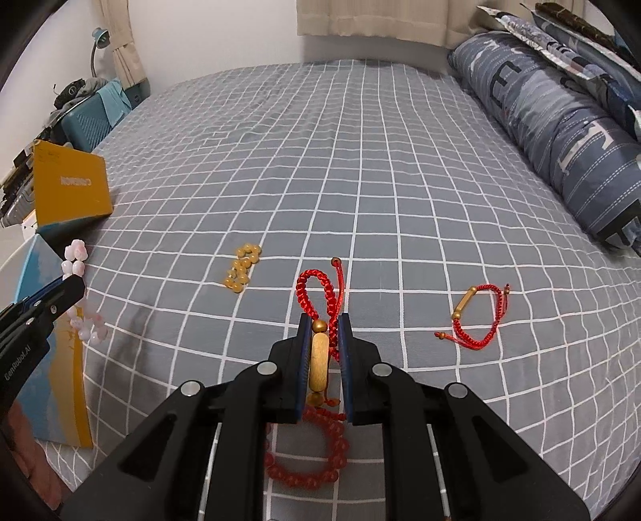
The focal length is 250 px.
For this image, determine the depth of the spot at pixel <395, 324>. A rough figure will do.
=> ~20 centimetres
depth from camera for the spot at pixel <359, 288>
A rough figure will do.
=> ~23 centimetres
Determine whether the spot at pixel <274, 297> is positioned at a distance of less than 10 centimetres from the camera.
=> No
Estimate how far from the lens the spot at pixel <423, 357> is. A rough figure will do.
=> ~18 centimetres
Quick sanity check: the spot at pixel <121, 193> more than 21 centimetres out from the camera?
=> Yes
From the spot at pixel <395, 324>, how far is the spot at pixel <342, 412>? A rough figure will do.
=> ~9 centimetres
